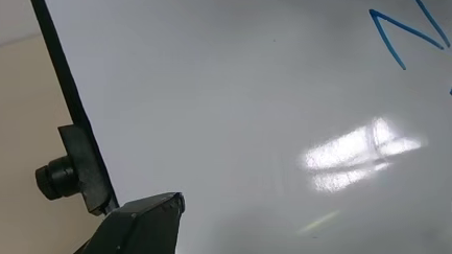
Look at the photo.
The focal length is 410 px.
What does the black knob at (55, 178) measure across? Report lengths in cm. 1.4
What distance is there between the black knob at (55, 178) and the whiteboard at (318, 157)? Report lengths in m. 0.094
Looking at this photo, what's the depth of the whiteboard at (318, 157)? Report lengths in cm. 15.7
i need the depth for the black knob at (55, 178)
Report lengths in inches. 5.6
